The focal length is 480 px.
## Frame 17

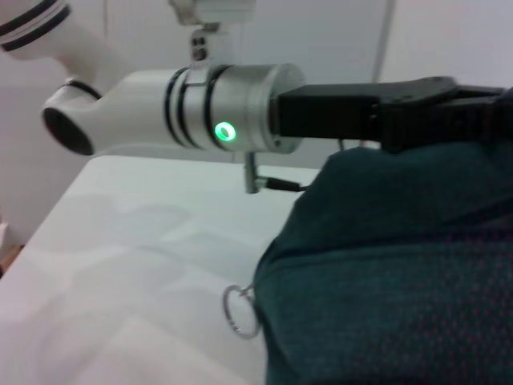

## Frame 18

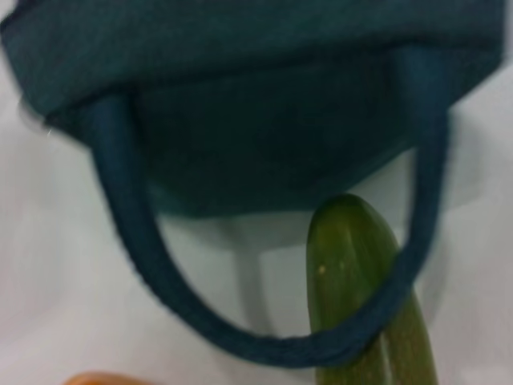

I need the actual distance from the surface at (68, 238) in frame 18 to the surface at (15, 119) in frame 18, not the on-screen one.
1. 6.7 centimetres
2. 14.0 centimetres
2.
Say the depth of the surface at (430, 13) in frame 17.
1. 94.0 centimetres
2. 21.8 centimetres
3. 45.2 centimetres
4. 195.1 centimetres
1.
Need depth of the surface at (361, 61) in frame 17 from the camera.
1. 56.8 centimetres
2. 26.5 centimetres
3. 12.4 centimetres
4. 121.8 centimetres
4.
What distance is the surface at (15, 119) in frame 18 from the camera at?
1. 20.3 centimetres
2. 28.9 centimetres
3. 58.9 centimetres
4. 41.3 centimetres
4.
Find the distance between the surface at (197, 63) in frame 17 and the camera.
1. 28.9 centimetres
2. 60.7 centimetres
1.
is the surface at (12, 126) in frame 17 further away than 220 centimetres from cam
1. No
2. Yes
1.
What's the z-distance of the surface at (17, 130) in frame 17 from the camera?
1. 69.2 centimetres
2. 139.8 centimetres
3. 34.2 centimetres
2.
